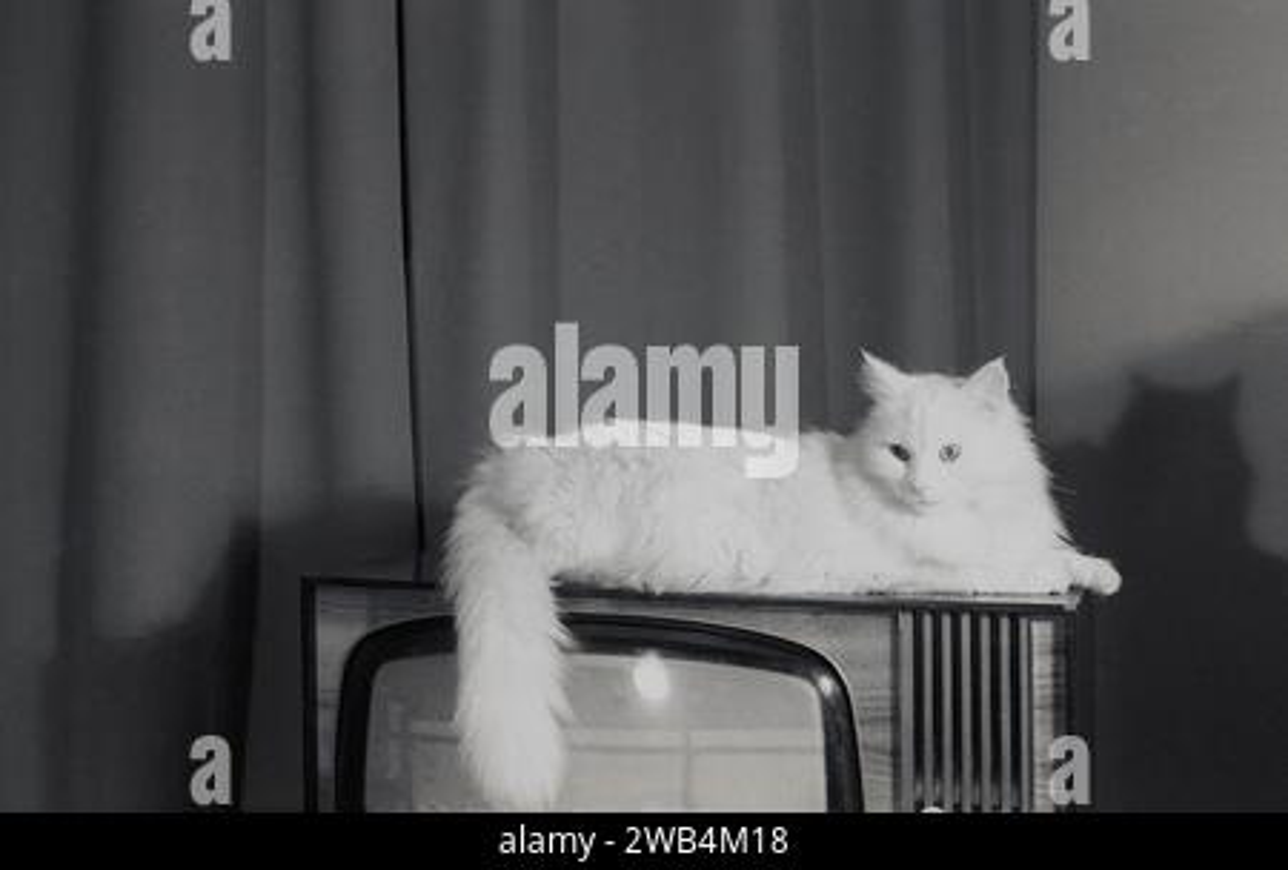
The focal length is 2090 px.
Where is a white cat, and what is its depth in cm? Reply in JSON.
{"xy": [739, 539], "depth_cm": 201.1}
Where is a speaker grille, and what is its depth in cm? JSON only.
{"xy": [966, 711], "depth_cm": 179.6}
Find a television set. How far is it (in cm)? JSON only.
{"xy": [711, 699], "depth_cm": 184.2}
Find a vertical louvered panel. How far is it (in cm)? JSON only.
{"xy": [966, 714], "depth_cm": 179.6}
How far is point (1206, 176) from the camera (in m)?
2.299
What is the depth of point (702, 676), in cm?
184.4
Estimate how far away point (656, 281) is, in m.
2.322
